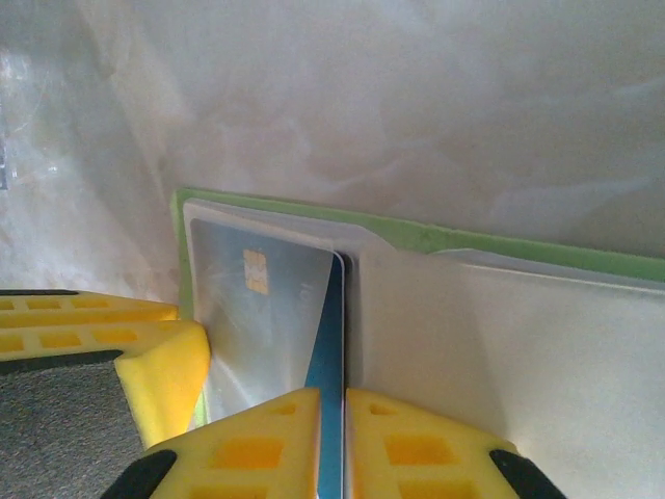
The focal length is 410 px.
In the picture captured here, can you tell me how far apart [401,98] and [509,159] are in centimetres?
2.2

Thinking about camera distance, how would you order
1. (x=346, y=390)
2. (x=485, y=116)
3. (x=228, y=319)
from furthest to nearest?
(x=228, y=319) > (x=346, y=390) > (x=485, y=116)

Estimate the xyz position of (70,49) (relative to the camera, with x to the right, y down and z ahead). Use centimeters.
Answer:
(-9.0, -7.0, 13.9)

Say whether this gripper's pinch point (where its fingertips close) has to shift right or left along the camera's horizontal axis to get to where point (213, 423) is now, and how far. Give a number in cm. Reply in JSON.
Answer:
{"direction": "left", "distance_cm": 2.2}

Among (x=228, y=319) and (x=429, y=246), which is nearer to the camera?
(x=429, y=246)

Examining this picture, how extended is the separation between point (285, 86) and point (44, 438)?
8.6 cm

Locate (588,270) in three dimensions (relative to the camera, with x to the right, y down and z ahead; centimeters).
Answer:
(3.9, 0.3, 6.2)

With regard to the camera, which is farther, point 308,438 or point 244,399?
point 244,399

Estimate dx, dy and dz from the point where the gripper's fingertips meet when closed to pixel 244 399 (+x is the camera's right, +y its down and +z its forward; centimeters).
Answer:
(-2.8, 1.0, 3.3)

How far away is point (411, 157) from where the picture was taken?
7.5cm

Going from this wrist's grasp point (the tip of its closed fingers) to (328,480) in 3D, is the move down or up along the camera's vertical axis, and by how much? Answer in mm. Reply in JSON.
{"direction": "down", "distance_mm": 23}

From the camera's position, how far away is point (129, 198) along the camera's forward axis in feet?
0.469

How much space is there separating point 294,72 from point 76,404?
0.270ft

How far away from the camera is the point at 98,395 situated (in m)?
0.086

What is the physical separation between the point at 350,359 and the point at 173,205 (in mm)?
75

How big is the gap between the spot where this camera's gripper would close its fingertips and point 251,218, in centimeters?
5.0

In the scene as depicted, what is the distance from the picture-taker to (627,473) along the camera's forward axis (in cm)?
6.4

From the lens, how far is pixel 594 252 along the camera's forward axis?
0.202ft

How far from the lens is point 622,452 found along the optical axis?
0.209 feet

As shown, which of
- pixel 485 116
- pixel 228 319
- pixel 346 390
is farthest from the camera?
pixel 228 319

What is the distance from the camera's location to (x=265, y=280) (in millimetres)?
105

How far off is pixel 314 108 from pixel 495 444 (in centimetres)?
7.1

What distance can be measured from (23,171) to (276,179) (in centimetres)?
17.3

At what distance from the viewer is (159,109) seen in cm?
11.8

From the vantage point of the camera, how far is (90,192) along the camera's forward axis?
16.0cm

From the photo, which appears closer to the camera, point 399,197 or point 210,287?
point 399,197

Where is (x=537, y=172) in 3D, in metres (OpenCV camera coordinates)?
(0.032, -0.013, 0.063)
